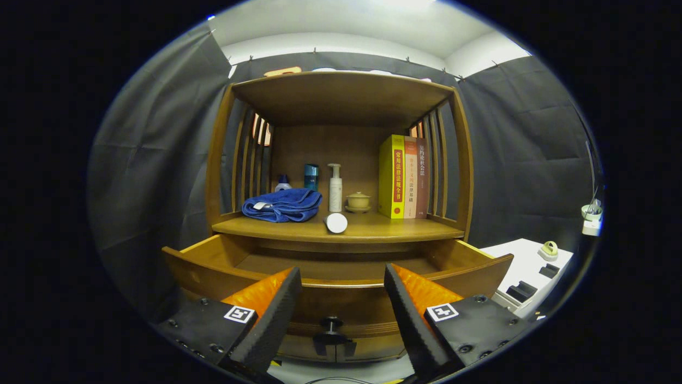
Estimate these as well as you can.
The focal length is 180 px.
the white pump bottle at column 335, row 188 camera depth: 0.635 m
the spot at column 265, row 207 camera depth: 0.400 m
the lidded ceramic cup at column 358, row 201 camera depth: 0.588 m
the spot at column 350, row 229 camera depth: 0.349 m
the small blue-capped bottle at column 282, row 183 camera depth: 0.641 m
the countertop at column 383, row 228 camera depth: 0.357 m
